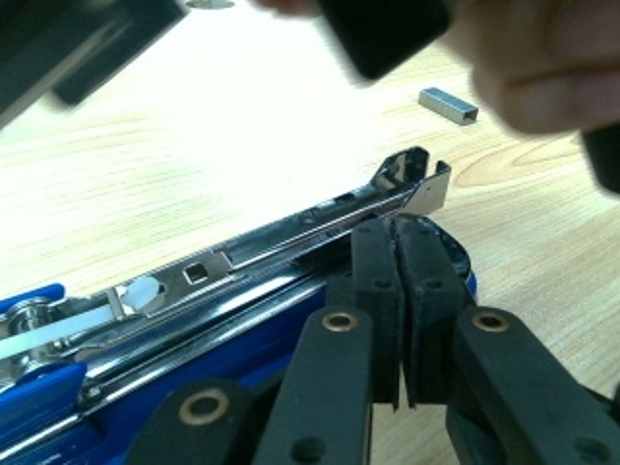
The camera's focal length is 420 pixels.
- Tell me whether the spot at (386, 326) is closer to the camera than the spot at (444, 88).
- yes
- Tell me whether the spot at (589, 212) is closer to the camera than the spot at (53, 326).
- no
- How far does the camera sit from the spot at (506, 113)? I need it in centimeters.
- 8.1cm
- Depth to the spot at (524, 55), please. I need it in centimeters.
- 7.2cm
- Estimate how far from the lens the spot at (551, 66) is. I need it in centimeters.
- 7.1cm
